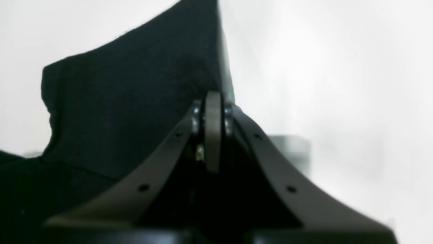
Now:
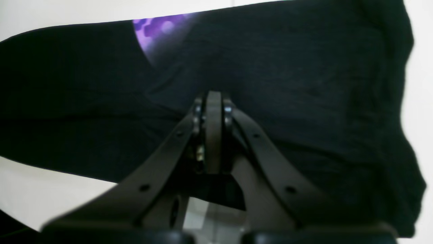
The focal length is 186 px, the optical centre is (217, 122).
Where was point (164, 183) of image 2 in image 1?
on the gripper
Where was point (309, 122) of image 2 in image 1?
out of view
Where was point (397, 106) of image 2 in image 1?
out of view
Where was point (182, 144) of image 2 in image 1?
on the gripper
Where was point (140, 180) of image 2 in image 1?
on the gripper
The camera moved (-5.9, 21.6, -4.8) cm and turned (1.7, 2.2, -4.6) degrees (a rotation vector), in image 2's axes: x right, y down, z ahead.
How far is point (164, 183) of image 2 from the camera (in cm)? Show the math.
In image 1: it moves with the camera, so can't triangulate
Estimated depth: about 5.9 cm
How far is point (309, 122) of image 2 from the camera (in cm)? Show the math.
In image 1: out of view, so can't triangulate
Estimated depth: about 15.8 cm
